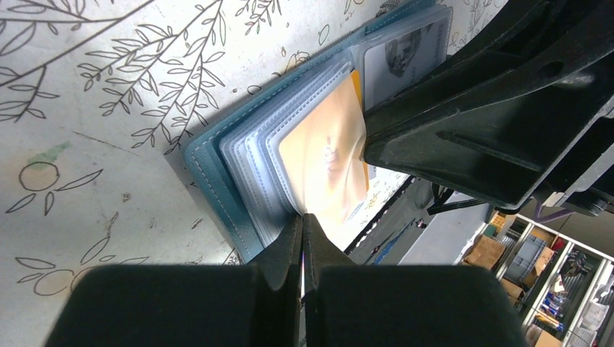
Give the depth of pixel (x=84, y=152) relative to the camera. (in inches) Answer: 3.4 inches
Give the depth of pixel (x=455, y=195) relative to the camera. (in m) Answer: 0.352 metres
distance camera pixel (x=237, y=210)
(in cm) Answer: 13.0 centimetres
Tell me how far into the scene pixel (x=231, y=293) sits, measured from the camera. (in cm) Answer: 3.2 centimetres
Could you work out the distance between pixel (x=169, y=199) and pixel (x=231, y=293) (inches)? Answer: 3.5 inches
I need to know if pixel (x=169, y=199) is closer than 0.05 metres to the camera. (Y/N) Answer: N
